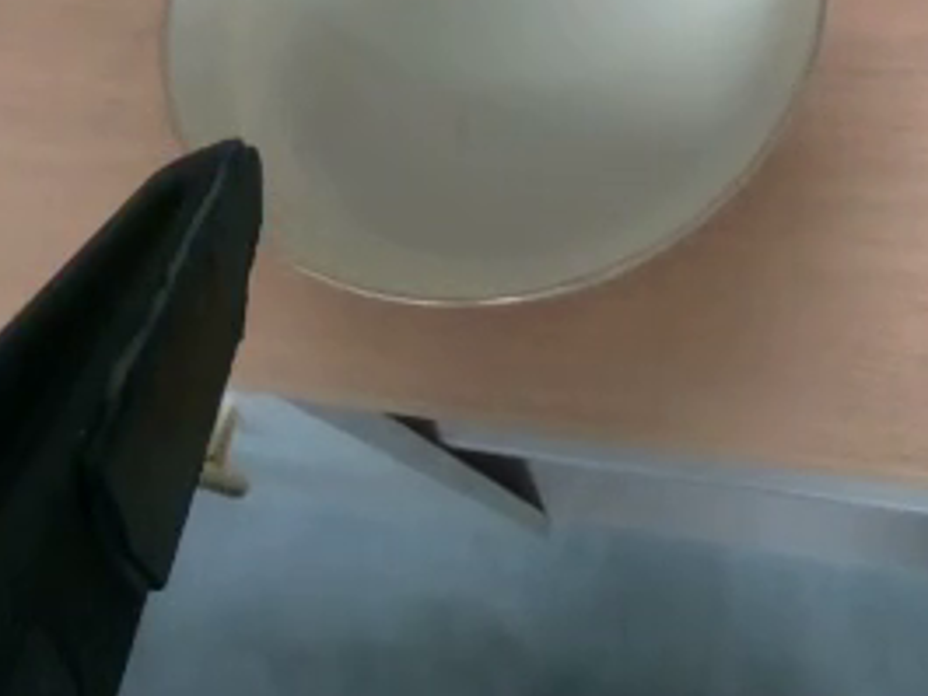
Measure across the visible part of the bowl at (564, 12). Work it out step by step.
Actual span ~ 14.7 cm
Opposite edges: (169, 12), (821, 12)
Span in pixels = 821 - 169 = 652 px
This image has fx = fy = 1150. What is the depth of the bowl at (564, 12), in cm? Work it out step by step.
Distance from the camera = focal length * actual span / span in pixels = 1150 * 14.7 / 652 = 25.9 cm
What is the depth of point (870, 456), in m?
0.218
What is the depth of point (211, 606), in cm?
97.5
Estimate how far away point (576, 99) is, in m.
0.254
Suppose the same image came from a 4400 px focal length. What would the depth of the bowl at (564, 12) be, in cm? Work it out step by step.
Distance from the camera = focal length * actual span / span in pixels = 4400 * 14.7 / 652 = 99.2 cm
